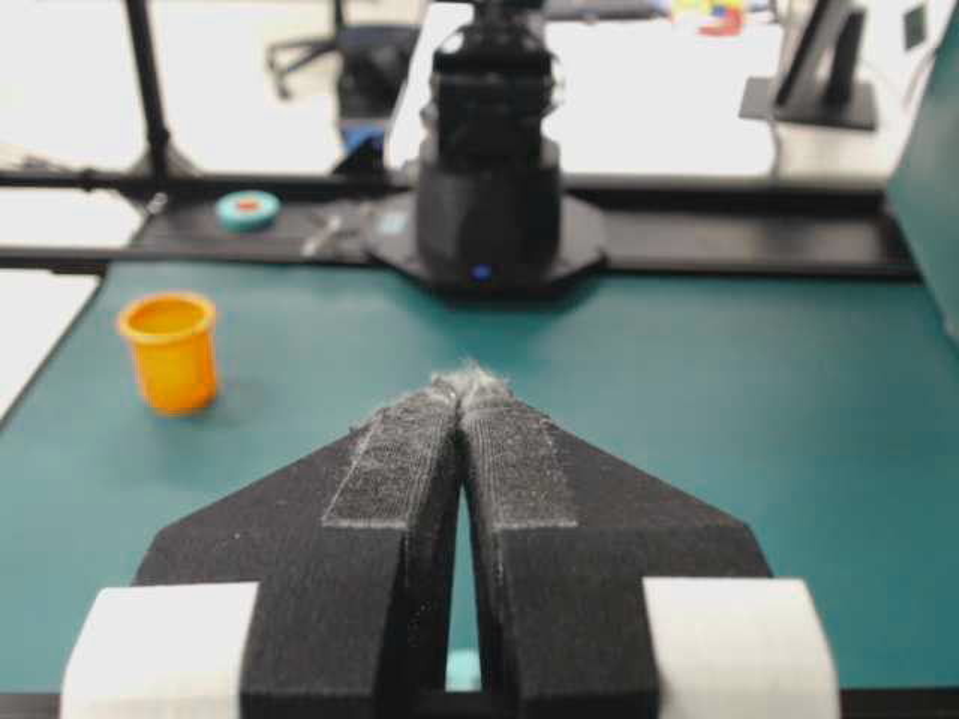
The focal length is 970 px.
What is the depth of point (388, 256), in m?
0.77
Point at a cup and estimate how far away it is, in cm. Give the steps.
Location: (170, 349)
Edges: (165, 294), (170, 413)
Size in pixels = √((170 - 165)² + (413 - 294)²) = 119 px
Physical size ≈ 7.8 cm
Distance from the camera = focal length × physical size / size in pixels = 970 × 7.8 / 119 = 63.6 cm
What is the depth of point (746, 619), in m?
0.08
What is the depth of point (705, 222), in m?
0.89
